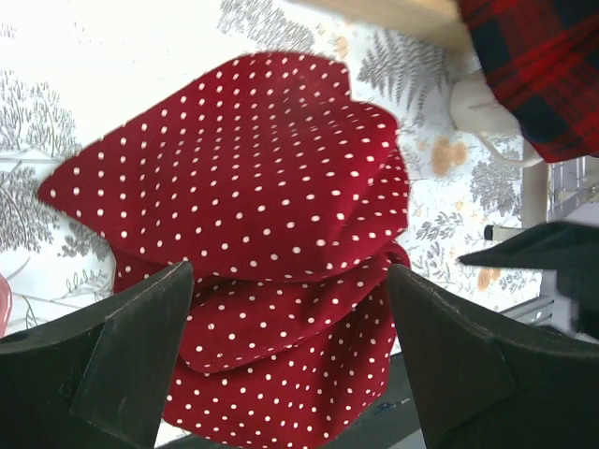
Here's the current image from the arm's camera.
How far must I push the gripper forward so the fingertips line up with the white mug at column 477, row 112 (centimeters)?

The white mug at column 477, row 112: 28.1 centimeters.

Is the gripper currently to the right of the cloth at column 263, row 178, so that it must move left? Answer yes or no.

Yes.

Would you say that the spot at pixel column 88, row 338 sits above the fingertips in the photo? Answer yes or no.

No.

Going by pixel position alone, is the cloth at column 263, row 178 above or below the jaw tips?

In the image, the cloth at column 263, row 178 is above the jaw tips.

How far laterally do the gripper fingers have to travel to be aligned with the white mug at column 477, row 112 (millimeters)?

It's 208 millimeters right.

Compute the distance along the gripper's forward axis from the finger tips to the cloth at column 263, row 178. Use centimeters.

5.9 centimeters more.

